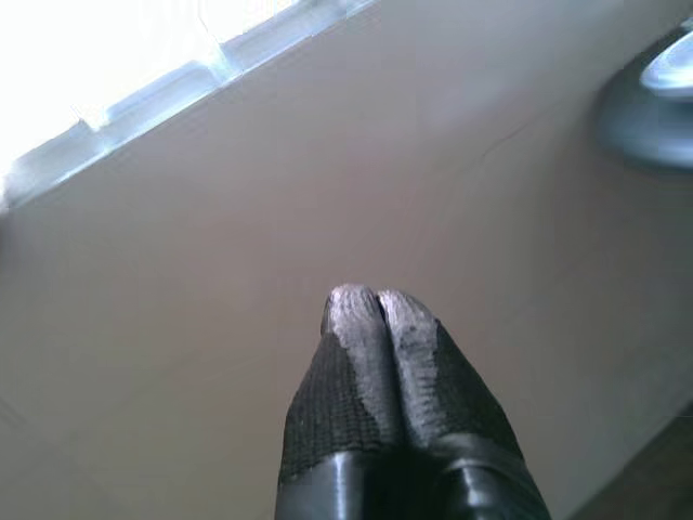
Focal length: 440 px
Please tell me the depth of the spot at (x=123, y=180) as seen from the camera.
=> 42.3 cm.
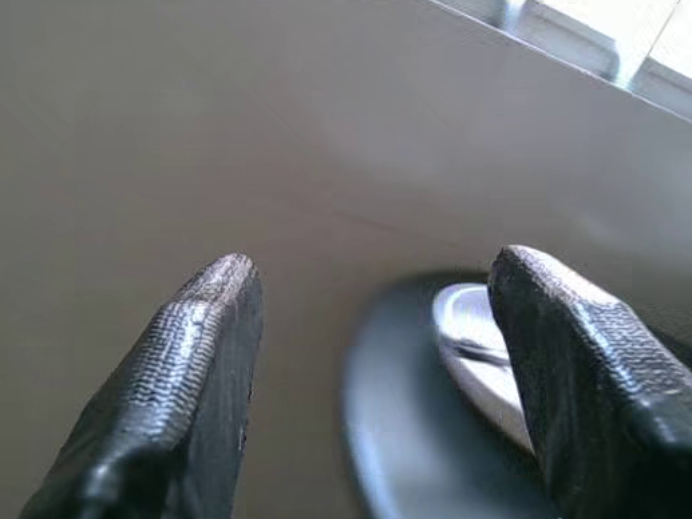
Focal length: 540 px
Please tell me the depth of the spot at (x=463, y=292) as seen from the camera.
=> 48.0 cm.
